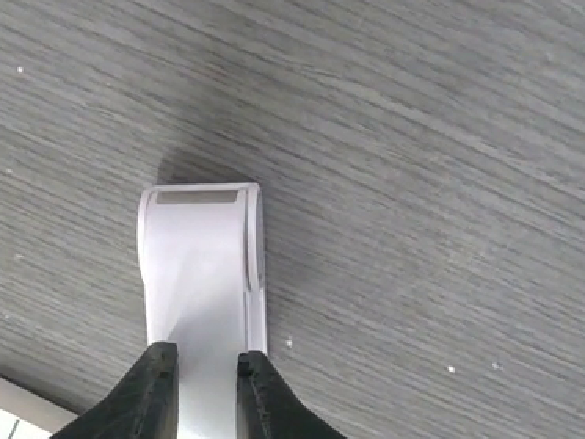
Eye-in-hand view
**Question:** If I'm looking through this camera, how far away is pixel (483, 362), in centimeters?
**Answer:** 18.9

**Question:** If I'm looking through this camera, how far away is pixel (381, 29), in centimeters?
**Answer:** 16.3

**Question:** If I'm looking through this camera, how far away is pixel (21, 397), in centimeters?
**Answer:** 18.3

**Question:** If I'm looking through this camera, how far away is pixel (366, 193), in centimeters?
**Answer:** 17.4

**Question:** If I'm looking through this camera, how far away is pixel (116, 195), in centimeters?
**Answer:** 17.3

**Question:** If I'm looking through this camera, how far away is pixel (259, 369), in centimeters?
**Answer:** 12.1

